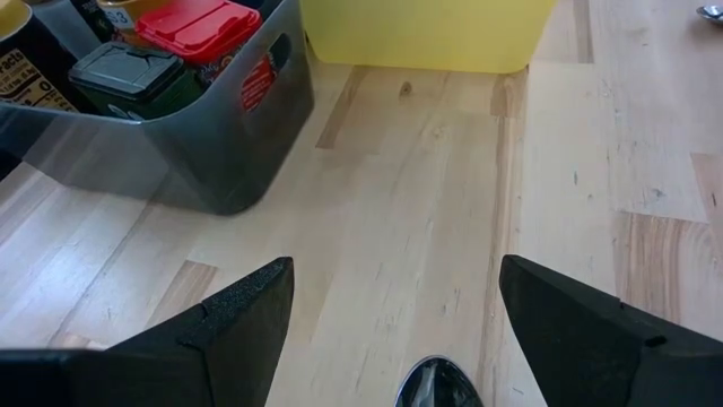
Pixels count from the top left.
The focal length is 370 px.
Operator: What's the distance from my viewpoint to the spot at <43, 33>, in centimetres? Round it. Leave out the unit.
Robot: 19
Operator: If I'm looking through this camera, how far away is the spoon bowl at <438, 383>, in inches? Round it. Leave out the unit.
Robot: 5
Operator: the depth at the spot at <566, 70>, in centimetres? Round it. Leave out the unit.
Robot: 26
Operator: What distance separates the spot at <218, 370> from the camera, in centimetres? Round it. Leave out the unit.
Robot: 6
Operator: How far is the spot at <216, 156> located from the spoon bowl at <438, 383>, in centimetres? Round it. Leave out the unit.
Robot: 15
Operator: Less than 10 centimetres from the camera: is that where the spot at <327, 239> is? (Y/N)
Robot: N
